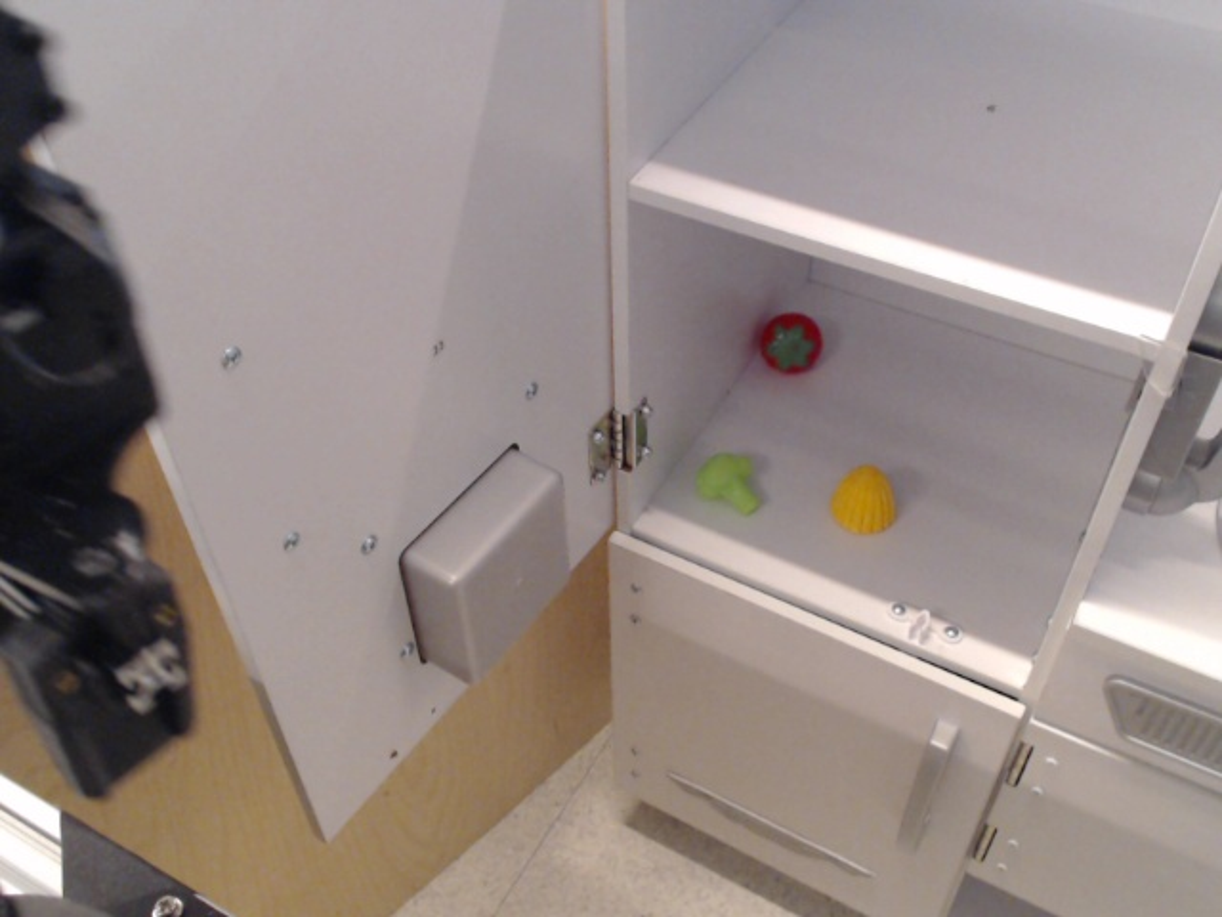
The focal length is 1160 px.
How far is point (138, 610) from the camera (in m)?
0.207
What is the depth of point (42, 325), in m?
0.199
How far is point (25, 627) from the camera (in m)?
0.199
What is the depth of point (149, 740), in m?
0.235
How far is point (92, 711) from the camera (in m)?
0.208
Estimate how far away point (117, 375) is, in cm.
21.5
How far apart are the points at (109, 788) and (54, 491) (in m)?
0.062
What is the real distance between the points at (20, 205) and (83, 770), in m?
0.103
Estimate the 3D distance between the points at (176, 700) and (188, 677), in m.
0.010
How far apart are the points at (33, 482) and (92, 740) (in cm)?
5.3
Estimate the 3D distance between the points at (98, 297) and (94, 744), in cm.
8.6
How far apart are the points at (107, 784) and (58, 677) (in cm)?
3.7
